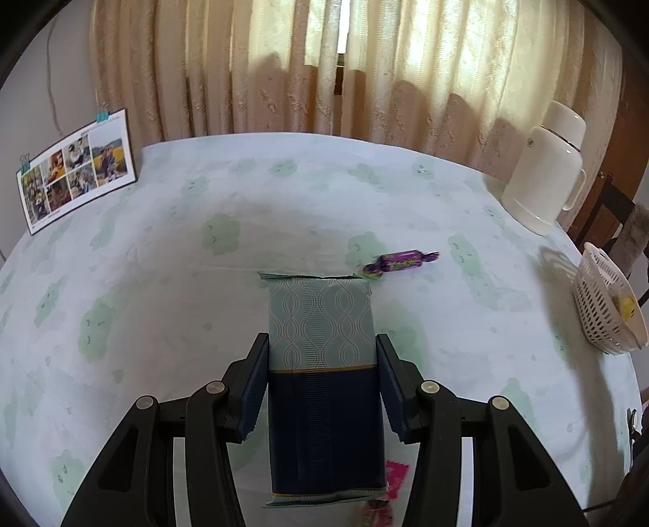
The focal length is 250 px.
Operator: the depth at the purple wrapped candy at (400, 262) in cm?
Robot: approx. 22.6 centimeters
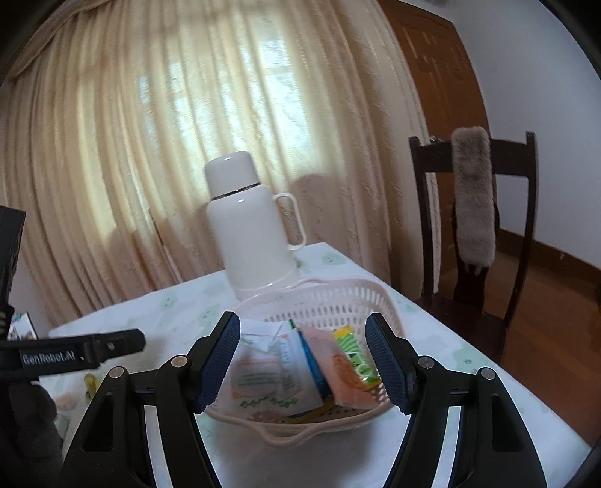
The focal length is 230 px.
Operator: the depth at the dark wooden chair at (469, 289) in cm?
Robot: approx. 57.7 centimeters
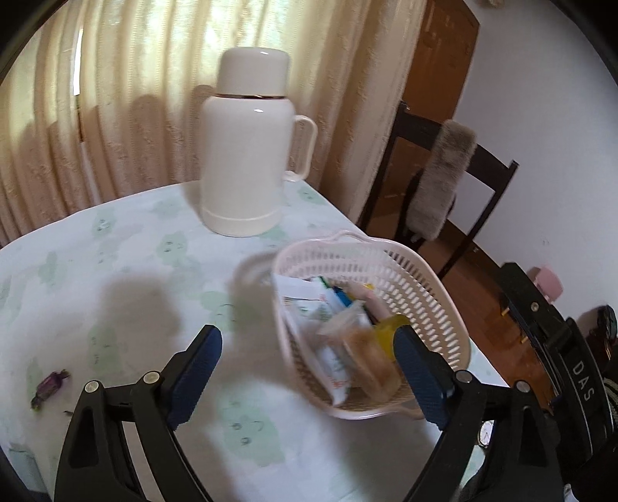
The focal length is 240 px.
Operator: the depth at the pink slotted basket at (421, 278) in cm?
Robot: approx. 23.5 centimeters
